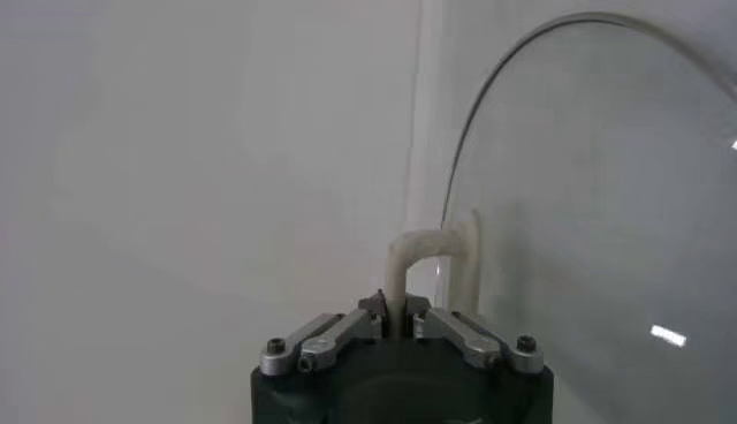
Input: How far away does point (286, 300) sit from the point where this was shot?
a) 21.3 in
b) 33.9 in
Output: a)
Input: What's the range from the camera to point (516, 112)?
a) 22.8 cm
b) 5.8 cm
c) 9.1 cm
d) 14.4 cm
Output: a)
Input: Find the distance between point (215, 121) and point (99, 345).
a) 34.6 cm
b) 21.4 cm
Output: a)
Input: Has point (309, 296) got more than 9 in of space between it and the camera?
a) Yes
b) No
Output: a)
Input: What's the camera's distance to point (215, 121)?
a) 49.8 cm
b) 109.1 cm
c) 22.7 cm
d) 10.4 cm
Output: a)
